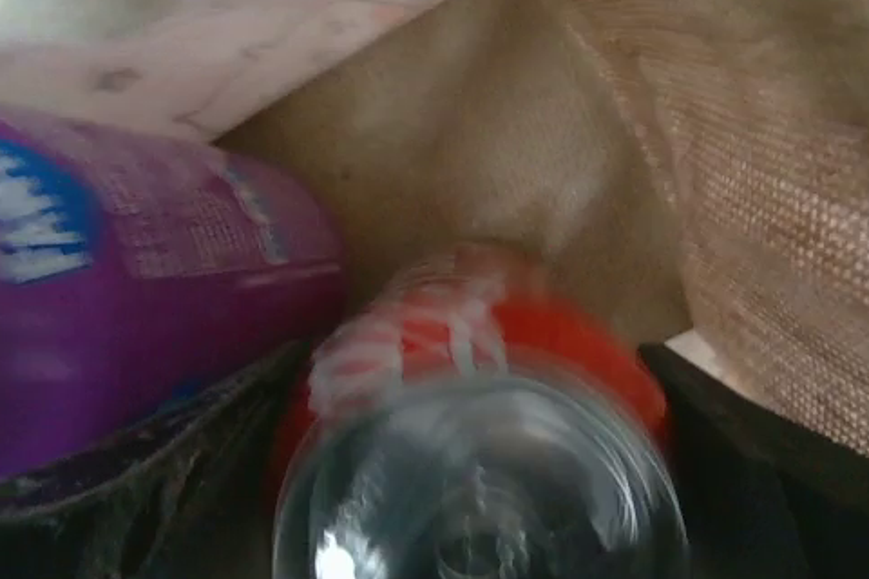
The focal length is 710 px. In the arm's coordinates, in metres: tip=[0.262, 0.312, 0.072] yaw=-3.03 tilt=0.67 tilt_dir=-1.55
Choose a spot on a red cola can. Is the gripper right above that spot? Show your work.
Red cola can: at (480, 527)
Going straight down, the gripper lands at: (472, 357)
Error right in the image ≈ -0.002 m
Error up in the image ≈ -0.002 m
Image right, in the arm's axes = (cos(yaw), sin(yaw)) = (cos(-3.03), sin(-3.03)) = (-0.994, -0.111)
Image up, in the arm's axes = (-sin(yaw), cos(yaw)) = (0.111, -0.994)
Move = error right × image right + error up × image up = -0.002 × (-0.994, -0.111) + (-0.002) × (0.111, -0.994) = (0.002, 0.002) m
Goal = tip + move = (0.262, 0.312) + (0.002, 0.002) = (0.264, 0.314) m
Distance to move = √(0.002² + 0.002²) = 0.003 m
Lined up (within 0.02 m)? 0.003 < 0.02, so yes
